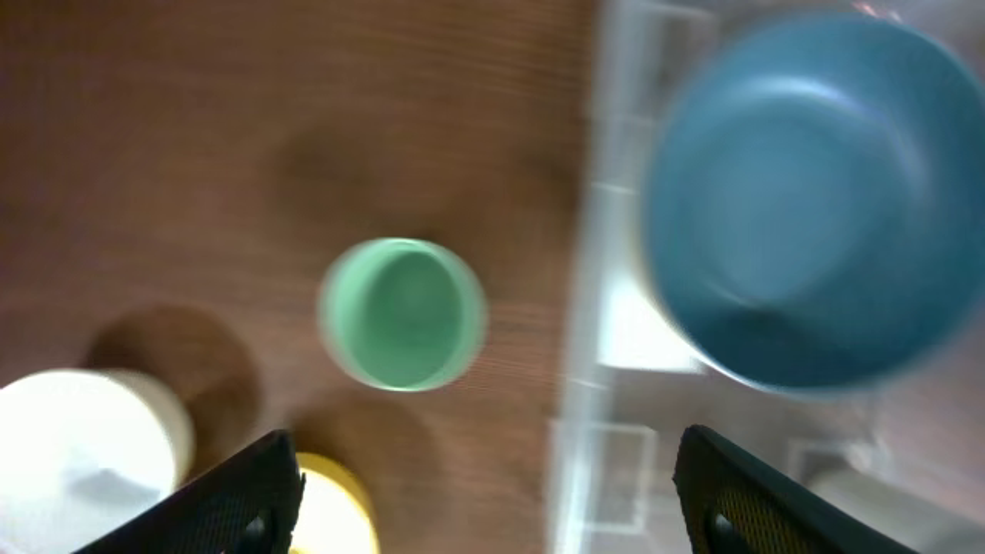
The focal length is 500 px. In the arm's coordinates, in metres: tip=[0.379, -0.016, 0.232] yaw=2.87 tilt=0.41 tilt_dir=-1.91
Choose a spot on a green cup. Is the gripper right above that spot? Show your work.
Green cup: at (402, 302)
Spot straight below the gripper: (480, 312)
Error right in the image ≈ -0.052 m
Error up in the image ≈ 0.007 m
Image right, in the arm's axes = (cos(yaw), sin(yaw)) = (cos(2.87), sin(2.87)) = (-0.963, 0.268)
Image up, in the arm's axes = (-sin(yaw), cos(yaw)) = (-0.268, -0.963)
Move = error right × image right + error up × image up = -0.052 × (-0.963, 0.268) + 0.007 × (-0.268, -0.963) = (0.048, -0.021) m
New position = tip + move = (0.379, -0.016) + (0.048, -0.021) = (0.427, -0.037) m
Distance to move = √(0.048² + (-0.021)²) = 0.052 m
Lined up (within 0.02 m)? 0.052 ≥ 0.02, so no
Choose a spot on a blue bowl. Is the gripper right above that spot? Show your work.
Blue bowl: at (816, 194)
Spot straight below the gripper: (480, 312)
Error right in the image ≈ 0.209 m
Error up in the image ≈ 0.080 m
Image right, in the arm's axes = (cos(yaw), sin(yaw)) = (cos(2.87), sin(2.87)) = (-0.963, 0.268)
Image up, in the arm's axes = (-sin(yaw), cos(yaw)) = (-0.268, -0.963)
Move = error right × image right + error up × image up = 0.209 × (-0.963, 0.268) + 0.080 × (-0.268, -0.963) = (-0.223, -0.021) m
New position = tip + move = (0.379, -0.016) + (-0.223, -0.021) = (0.156, -0.037) m
Distance to move = √((-0.223)² + (-0.021)²) = 0.224 m
Lined up (within 0.02 m)? 0.224 ≥ 0.02, so no
